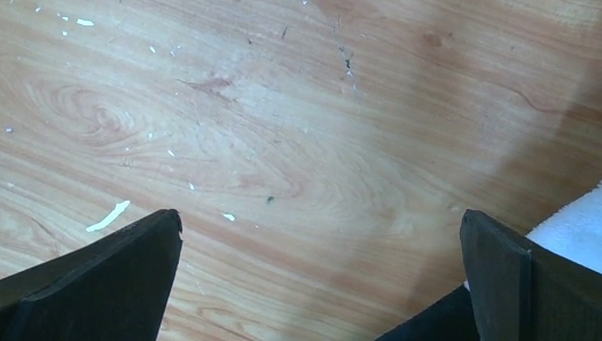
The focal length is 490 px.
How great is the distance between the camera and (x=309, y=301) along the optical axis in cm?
27.9

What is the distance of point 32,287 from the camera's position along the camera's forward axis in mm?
91

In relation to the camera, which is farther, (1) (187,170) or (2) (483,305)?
(1) (187,170)

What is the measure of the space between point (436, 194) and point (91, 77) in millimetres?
191

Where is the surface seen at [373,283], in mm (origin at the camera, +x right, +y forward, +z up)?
(40, 269, -61)

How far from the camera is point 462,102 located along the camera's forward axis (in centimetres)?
23.3

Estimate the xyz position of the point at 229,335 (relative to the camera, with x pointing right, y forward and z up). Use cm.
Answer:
(-4.1, 29.6, -9.7)

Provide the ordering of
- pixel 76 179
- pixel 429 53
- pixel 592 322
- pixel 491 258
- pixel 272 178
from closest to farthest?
pixel 592 322, pixel 491 258, pixel 429 53, pixel 272 178, pixel 76 179

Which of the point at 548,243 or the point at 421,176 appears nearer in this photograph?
the point at 548,243

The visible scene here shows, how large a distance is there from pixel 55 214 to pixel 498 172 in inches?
9.74

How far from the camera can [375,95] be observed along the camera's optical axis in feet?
0.790

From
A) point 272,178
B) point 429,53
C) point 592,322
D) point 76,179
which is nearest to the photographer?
point 592,322

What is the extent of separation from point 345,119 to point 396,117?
25mm

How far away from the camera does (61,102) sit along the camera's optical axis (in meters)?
0.275

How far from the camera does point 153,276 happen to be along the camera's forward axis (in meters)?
0.132

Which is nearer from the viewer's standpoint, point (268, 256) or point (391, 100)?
point (391, 100)

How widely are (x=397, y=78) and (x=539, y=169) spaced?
0.083 meters

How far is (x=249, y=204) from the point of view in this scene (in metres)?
0.270

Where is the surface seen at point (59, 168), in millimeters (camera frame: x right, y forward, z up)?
(-135, 287, 2)

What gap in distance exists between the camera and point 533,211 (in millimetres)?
241

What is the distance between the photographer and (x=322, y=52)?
24.0 cm

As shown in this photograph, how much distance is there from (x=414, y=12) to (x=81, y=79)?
0.580ft

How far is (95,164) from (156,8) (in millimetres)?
93
